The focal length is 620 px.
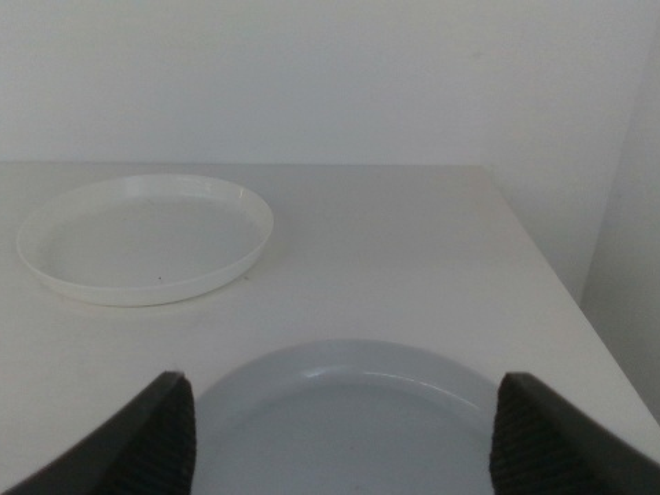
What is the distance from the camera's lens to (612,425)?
340 mm

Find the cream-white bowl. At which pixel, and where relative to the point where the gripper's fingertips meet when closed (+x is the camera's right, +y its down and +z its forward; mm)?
(145,235), offset (-151, -41, 374)

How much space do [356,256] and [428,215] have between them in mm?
100

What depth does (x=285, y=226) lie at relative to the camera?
0.519 meters

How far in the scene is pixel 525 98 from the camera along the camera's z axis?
24.15 inches

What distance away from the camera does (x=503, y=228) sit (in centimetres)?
53.2

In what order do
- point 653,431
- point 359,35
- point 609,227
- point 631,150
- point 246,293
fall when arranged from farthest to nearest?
point 609,227, point 631,150, point 359,35, point 246,293, point 653,431

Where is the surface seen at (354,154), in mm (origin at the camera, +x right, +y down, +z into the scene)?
(24, -94, 633)

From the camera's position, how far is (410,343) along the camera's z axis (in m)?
0.394

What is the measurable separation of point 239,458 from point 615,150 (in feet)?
1.703

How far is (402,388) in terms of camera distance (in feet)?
1.147

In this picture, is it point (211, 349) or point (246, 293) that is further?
point (246, 293)

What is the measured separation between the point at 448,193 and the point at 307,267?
192 mm

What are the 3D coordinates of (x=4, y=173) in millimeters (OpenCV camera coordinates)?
(-303, -68, 575)

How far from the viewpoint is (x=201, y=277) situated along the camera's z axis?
0.416 meters

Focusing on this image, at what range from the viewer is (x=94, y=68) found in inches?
22.69

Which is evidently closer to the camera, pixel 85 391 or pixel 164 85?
pixel 85 391

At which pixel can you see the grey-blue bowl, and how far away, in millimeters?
(348, 411), 336 millimeters

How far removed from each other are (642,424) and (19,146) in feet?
1.906
